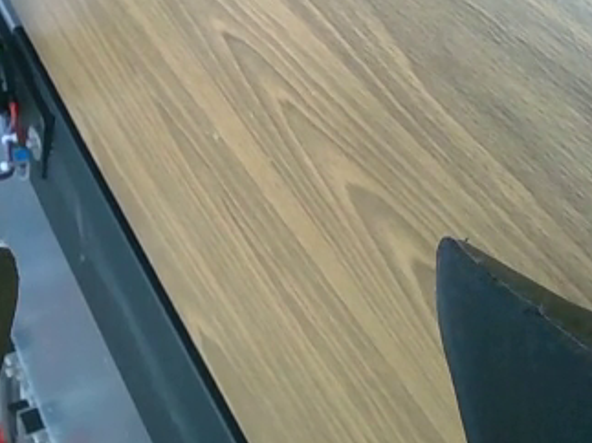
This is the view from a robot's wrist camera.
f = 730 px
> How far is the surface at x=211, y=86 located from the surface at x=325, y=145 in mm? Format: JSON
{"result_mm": 81}
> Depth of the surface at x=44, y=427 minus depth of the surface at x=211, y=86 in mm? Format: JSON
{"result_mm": 580}
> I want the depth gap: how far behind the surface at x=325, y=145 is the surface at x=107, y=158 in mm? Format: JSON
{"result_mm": 201}
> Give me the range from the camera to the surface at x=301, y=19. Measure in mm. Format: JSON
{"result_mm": 244}
